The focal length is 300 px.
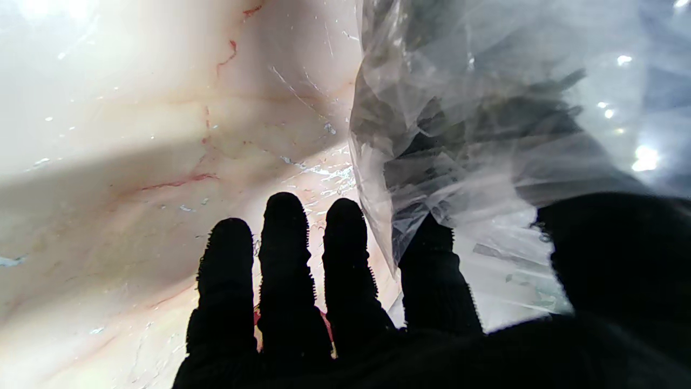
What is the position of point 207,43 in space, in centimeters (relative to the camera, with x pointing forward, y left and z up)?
(14.5, 7.1, 7.3)

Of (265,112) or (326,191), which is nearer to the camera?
(265,112)

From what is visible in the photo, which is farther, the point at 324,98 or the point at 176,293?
the point at 324,98

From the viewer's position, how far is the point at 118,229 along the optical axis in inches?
5.28

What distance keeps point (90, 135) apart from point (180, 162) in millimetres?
39

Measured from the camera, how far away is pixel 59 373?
132 millimetres

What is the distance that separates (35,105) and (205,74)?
0.219 feet

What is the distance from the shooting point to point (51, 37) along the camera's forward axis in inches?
3.92

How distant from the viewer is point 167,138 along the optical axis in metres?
0.141

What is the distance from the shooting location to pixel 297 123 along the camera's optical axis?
21.8 cm

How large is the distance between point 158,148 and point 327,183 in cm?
15.4

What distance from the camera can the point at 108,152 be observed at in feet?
0.403

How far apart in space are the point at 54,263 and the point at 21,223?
21mm

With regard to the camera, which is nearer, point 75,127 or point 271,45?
point 75,127

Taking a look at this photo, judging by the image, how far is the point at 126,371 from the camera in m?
0.160

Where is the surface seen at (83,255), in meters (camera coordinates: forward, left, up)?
(0.126, 0.115, -0.028)

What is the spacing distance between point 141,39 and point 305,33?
0.343 feet

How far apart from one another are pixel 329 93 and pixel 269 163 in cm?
8.1

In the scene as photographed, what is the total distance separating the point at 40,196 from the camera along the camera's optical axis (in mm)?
108

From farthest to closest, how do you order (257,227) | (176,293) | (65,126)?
(257,227) → (176,293) → (65,126)

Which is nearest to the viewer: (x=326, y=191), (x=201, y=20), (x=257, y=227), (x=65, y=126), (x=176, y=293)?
(x=65, y=126)

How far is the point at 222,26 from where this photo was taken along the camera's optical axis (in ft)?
0.489

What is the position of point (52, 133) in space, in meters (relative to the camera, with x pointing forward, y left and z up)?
(0.107, 0.110, 0.021)
